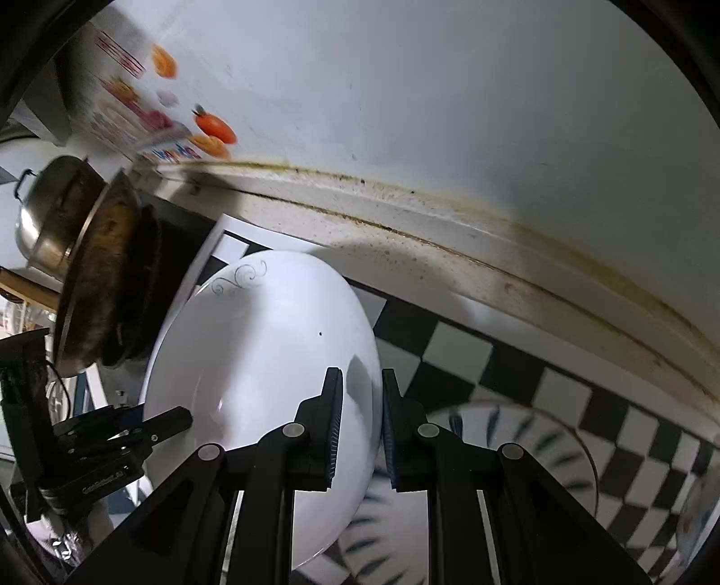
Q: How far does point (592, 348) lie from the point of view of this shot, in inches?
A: 6.1 inches.
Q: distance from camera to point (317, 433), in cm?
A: 7.8 centimetres.
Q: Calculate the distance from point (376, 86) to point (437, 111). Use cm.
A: 3.6 centimetres.
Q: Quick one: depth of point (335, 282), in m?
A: 0.151 metres.
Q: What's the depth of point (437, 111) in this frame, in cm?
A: 11.6 centimetres.
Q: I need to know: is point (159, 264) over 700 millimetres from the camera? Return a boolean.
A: False
